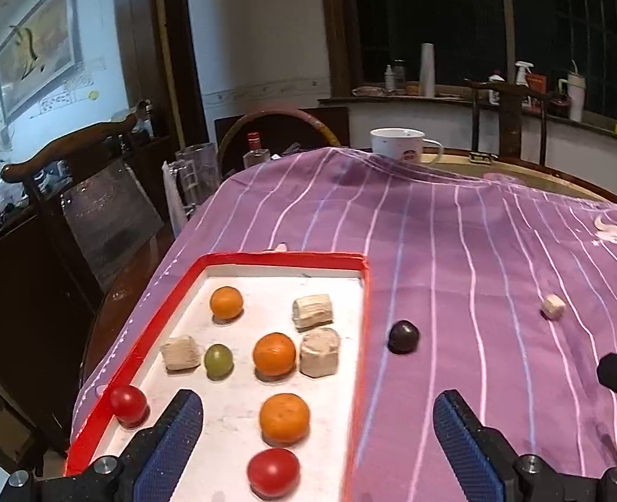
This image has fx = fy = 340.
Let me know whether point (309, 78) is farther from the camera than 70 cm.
yes
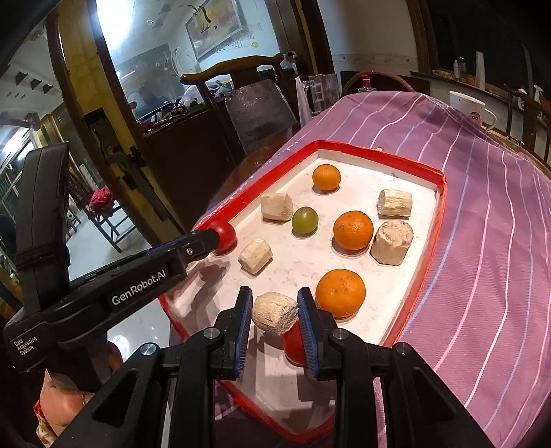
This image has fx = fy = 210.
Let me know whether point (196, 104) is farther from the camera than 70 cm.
yes
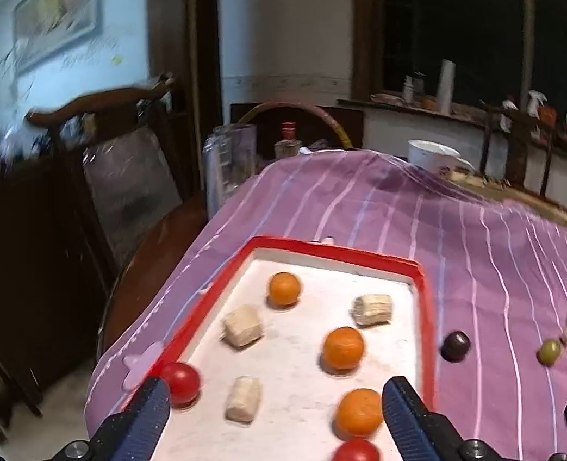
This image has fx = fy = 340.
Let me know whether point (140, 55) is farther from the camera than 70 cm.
yes
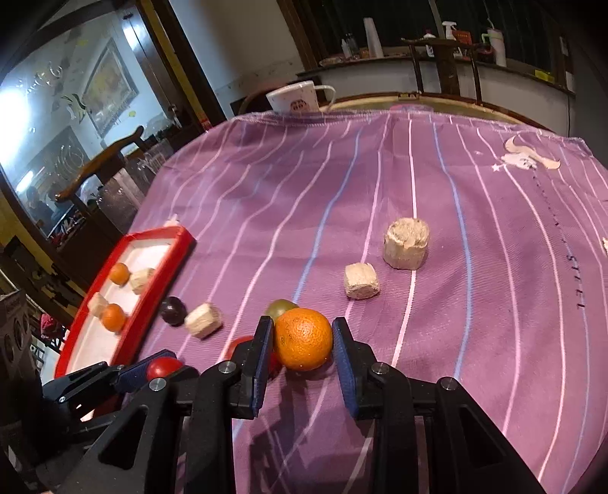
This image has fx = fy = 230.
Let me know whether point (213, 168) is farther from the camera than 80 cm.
no
